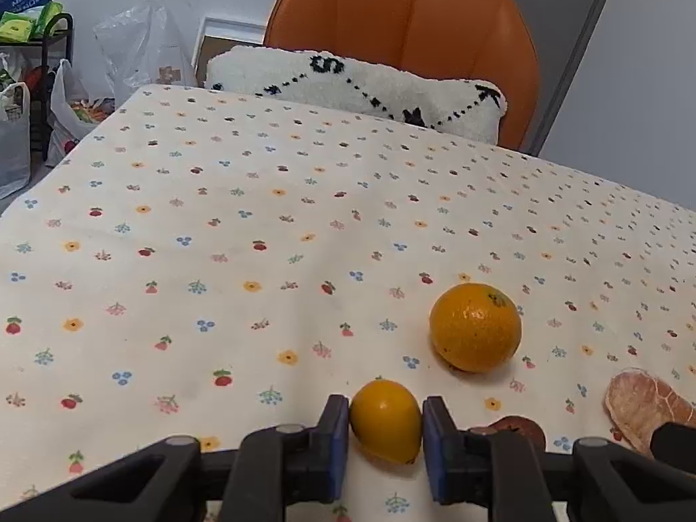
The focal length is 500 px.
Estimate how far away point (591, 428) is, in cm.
20.8
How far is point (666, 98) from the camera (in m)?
1.297
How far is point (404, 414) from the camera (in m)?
0.150
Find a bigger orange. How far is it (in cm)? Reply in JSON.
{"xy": [475, 327], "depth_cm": 20.1}
